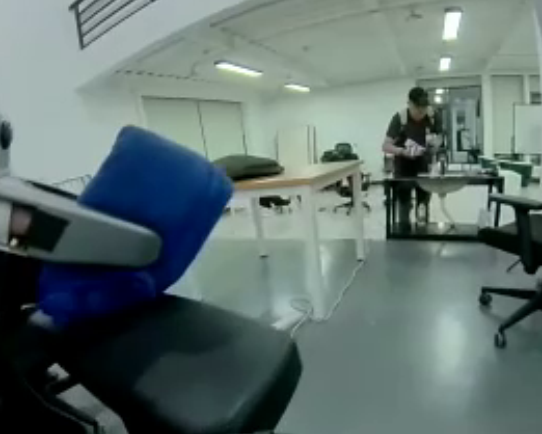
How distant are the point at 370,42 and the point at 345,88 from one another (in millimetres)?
1865

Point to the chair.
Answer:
(171, 366)

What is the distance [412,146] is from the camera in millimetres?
2709

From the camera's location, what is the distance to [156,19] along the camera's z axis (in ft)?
10.828

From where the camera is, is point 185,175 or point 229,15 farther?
point 229,15

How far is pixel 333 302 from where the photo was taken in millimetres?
1768

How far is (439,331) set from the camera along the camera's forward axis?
1.323 m

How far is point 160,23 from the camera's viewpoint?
328.3cm

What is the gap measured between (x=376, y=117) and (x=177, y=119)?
3775mm

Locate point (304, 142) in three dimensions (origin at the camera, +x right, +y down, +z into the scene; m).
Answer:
(0.657, -1.507, 6.321)

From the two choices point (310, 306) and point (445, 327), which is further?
point (310, 306)

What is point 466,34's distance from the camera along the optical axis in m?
3.971

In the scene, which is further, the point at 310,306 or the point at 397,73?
the point at 397,73

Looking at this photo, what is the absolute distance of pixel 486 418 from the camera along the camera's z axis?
78.9 cm

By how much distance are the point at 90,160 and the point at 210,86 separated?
309.4cm

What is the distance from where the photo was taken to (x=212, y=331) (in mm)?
159

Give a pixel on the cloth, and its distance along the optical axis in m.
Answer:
(173, 190), 0.187 m

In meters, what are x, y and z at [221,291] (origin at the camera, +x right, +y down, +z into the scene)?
(-0.365, 0.534, 2.208)

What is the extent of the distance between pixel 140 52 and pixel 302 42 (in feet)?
7.211
